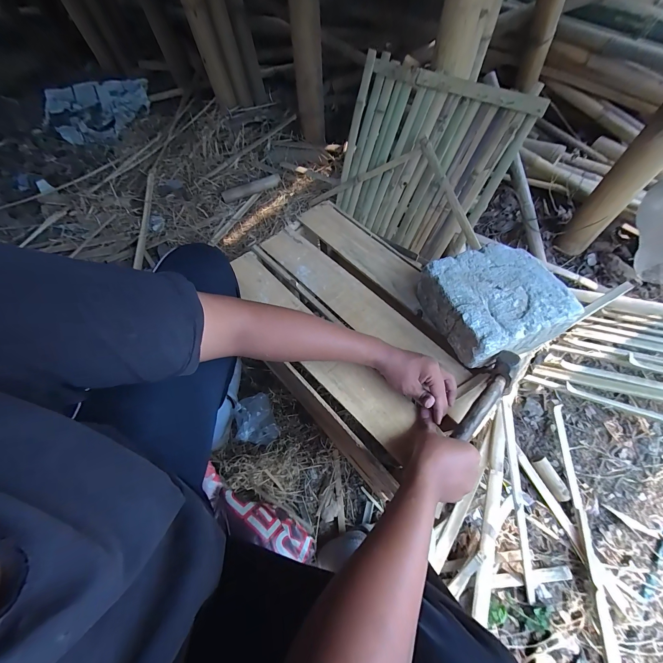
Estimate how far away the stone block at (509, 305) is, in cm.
53.4
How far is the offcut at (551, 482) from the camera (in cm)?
74.4
